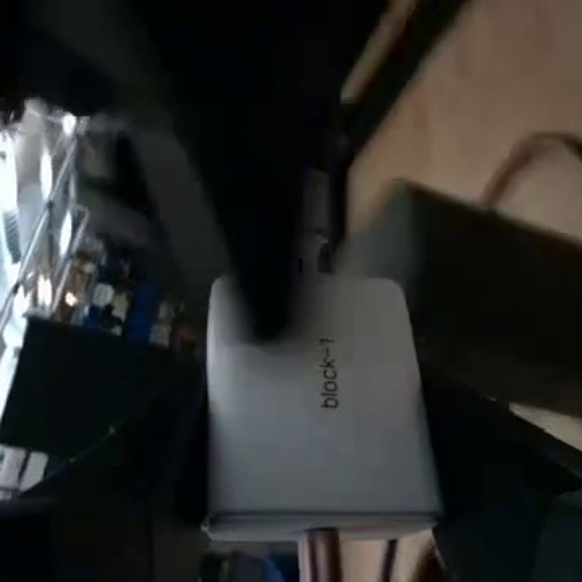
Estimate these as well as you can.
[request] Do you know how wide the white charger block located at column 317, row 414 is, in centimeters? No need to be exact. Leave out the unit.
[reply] 4
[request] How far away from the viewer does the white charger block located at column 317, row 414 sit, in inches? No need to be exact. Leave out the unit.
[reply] 3
